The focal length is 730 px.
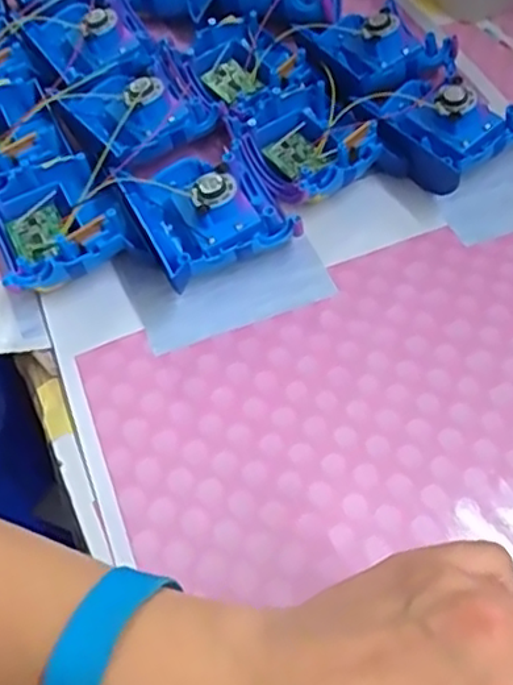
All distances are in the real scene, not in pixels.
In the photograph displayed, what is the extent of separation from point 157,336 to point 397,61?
0.249 metres

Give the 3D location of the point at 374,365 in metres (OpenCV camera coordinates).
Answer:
(0.063, 0.012, 0.387)

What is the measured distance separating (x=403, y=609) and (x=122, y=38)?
431 millimetres

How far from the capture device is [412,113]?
18.43 inches

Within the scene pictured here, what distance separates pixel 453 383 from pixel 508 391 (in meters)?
0.028

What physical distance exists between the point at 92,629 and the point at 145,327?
20.1 centimetres

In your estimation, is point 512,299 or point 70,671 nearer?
point 70,671

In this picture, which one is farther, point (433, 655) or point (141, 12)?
point (141, 12)

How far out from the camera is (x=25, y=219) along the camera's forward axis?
433 mm

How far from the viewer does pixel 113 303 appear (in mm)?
419

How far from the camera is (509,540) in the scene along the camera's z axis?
1.088ft

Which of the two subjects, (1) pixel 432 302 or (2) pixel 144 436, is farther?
(1) pixel 432 302

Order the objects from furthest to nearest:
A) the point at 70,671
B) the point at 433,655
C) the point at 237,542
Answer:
the point at 237,542 → the point at 70,671 → the point at 433,655

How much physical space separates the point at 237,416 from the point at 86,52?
0.286m

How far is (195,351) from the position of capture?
1.305 ft

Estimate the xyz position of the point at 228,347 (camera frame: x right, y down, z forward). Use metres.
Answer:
(-0.015, 0.002, 0.398)

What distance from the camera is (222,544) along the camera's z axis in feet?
1.116

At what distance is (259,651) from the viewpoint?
0.220 meters

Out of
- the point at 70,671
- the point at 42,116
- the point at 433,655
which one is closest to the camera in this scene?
the point at 433,655

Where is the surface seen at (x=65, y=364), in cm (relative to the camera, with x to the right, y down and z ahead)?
(-10.3, 1.1, 40.0)

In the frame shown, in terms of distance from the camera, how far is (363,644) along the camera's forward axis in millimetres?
208

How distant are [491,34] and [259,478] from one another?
0.406 meters

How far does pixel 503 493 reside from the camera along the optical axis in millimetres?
344
